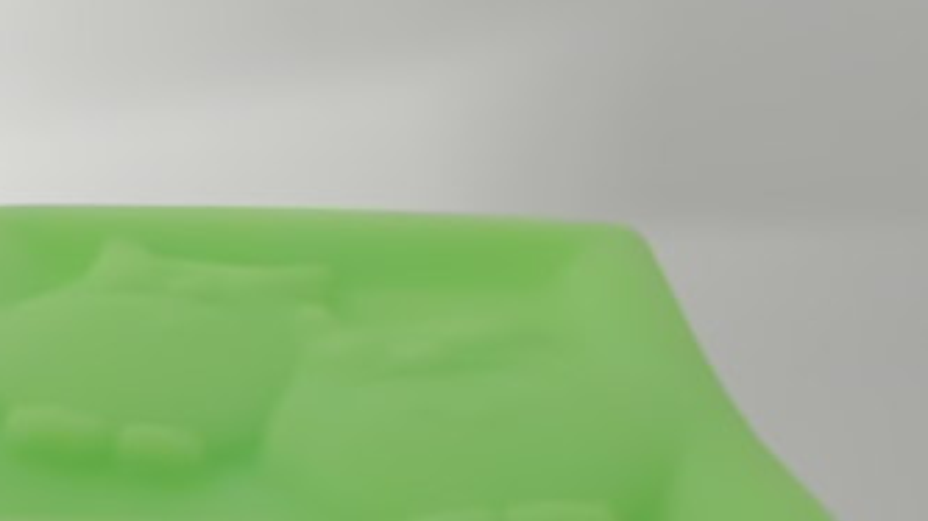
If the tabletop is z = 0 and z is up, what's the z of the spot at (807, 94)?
Around 0.0 cm.
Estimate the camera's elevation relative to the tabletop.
Around 20.3 cm.
